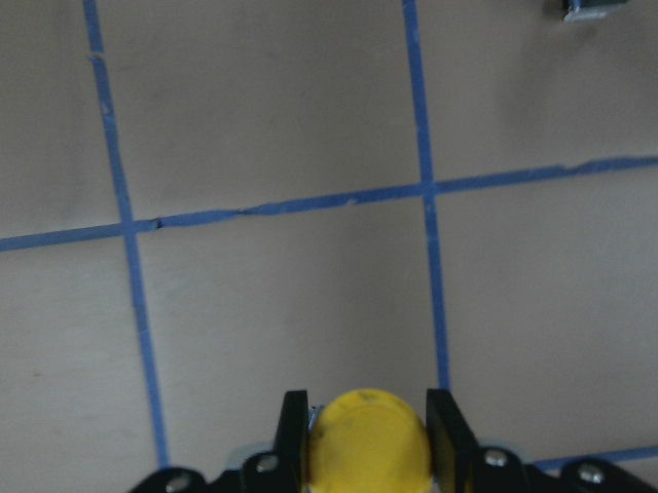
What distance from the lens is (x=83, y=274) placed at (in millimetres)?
383

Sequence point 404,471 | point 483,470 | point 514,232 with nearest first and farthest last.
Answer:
point 483,470 < point 404,471 < point 514,232

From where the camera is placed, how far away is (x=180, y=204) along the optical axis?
0.374 metres

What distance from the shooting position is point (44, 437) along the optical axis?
40.3 centimetres

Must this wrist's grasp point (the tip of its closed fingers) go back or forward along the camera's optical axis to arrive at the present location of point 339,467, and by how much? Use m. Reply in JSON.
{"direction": "back", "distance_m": 0.020}

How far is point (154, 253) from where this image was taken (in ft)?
1.247

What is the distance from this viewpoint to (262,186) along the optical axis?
1.220 ft

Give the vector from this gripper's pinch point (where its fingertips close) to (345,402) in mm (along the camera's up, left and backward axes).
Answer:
(9, 7, 10)

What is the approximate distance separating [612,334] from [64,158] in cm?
46.0

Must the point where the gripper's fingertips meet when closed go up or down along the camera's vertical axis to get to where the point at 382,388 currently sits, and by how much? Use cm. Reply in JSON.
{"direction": "down", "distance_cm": 5.9}

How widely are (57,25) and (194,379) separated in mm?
293

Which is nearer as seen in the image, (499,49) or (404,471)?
(404,471)

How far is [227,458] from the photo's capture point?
406 mm

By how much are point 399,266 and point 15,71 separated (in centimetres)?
32.9

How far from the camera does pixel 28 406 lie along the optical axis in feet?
1.310

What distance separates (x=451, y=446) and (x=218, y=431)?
0.324 m

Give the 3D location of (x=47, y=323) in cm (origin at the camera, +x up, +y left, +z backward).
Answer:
(-6.1, 23.1, -38.9)

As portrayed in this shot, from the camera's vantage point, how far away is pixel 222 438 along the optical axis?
404 millimetres

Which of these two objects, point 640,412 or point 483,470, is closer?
point 483,470

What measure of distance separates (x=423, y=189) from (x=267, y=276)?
141 mm

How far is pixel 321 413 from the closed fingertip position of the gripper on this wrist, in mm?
17

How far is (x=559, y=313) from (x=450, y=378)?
10.3cm

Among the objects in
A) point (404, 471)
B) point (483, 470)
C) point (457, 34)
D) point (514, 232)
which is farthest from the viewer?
point (514, 232)

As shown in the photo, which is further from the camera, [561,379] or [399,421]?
[561,379]

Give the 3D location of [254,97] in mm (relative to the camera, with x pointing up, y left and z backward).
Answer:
(115, 58, -362)

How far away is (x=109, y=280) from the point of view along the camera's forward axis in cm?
38.3

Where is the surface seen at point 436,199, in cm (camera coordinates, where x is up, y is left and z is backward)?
(3.8, -8.3, -37.4)
